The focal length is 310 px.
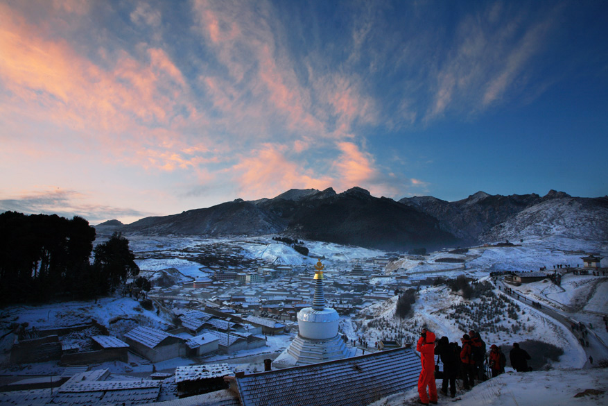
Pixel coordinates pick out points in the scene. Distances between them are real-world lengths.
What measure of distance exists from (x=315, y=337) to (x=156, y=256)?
225ft

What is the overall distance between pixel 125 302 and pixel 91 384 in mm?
13903

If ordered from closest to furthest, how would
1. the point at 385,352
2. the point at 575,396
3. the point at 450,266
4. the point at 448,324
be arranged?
the point at 575,396 → the point at 385,352 → the point at 448,324 → the point at 450,266

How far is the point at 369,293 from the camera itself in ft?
161

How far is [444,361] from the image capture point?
6.16 meters

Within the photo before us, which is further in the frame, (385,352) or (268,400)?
(385,352)

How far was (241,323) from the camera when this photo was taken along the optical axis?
2780cm

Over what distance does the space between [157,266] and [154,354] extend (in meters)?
47.9

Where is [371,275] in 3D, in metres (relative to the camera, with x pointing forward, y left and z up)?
(69.19, -15.02, -16.10)

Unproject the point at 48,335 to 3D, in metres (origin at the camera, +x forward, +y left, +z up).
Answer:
(18.27, 15.04, -7.81)

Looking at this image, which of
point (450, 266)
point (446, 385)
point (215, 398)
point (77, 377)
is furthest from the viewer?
point (450, 266)

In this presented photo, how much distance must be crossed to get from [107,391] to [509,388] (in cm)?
1341

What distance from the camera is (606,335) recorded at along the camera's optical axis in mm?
18906

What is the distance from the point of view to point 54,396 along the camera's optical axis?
1137cm

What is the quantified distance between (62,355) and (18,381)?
2.64 m

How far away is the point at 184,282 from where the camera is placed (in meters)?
56.4

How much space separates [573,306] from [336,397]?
85.6 feet

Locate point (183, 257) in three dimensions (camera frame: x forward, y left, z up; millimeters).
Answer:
(74312, 28931, -13135)

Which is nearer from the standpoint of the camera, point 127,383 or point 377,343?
point 127,383

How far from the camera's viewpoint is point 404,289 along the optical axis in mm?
49250

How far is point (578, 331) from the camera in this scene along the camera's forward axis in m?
19.2

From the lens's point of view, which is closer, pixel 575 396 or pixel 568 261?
pixel 575 396

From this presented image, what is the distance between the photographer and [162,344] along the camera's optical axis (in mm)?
19531
